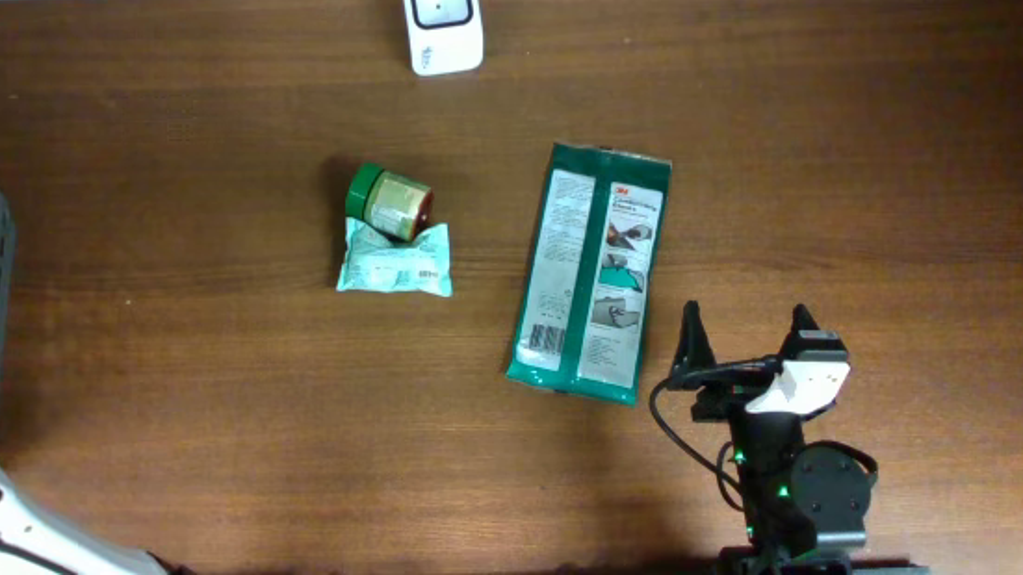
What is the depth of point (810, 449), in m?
0.611
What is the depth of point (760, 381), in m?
0.701
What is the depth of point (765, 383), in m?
0.701
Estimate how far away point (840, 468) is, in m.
0.604
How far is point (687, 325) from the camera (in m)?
0.763
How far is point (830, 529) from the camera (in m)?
0.584
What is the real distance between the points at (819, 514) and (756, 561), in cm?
8.5
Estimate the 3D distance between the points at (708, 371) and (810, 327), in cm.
12.0
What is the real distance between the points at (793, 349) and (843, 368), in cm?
6.2
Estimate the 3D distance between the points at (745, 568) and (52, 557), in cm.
51.0
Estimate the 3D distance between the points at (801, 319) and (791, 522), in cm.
20.4
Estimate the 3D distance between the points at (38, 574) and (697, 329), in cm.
54.3
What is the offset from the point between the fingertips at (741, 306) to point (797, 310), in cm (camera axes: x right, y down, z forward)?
4.9, 0.3, -0.5
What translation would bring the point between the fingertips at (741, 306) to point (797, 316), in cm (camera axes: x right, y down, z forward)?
4.8, 0.8, -0.5
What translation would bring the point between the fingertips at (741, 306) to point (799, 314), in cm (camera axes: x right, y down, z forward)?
4.9, 0.6, -0.9
